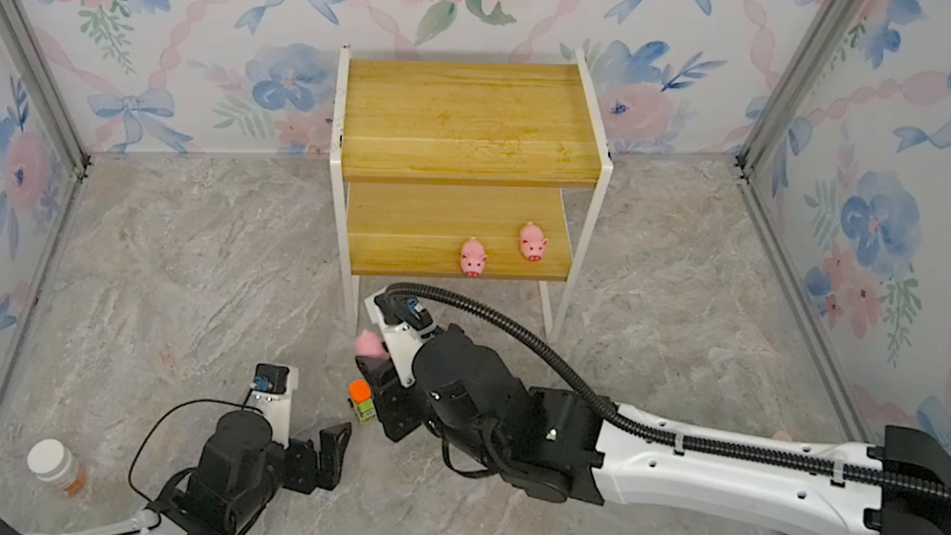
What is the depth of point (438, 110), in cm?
81.5
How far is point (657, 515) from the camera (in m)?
0.856
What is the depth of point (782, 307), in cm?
104.6
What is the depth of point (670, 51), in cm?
109.9
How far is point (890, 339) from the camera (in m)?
0.933
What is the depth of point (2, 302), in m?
1.039
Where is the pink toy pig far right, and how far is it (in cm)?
(534, 239), 88.3 cm
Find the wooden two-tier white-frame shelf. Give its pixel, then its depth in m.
(449, 169), 0.759 m
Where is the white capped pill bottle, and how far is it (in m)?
(51, 459), 0.819 m
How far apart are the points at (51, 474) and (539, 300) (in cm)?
68.3
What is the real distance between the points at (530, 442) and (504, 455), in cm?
2.4
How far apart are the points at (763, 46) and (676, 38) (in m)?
0.137
